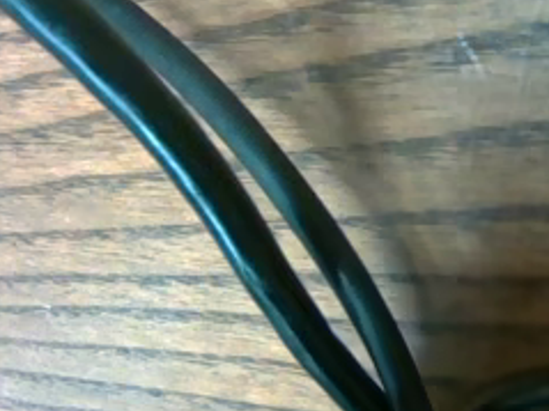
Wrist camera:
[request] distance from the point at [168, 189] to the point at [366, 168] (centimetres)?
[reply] It's about 3.1 centimetres.
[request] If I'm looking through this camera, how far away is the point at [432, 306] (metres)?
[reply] Its depth is about 0.084 metres.
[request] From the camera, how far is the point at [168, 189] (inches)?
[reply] The point at [168, 189] sits about 4.1 inches away.
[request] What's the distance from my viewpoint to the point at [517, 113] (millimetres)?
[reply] 69 millimetres, roughly.
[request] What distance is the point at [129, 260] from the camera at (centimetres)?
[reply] 11.4 centimetres, roughly.
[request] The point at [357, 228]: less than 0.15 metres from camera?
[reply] Yes.
